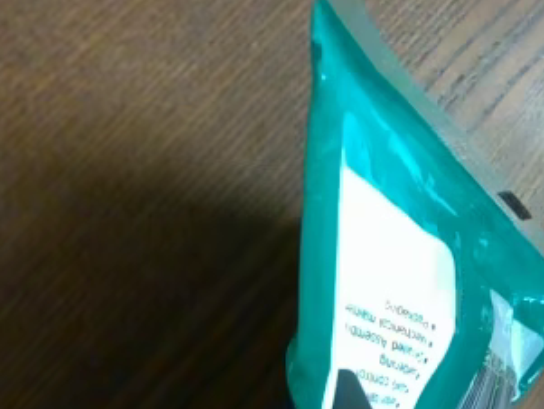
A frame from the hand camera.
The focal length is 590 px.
The distance between the lens and the spot at x=429, y=234 is 11.0 cm.
In camera coordinates, the spot at x=515, y=326 has a depth of 13.9 cm.
The spot at x=111, y=361 has a depth from the camera of 15.8 cm.
The range from the camera to the spot at x=322, y=138 is 8.8 cm.
The estimated depth of the spot at x=264, y=281 from the camera is 16.7 cm.
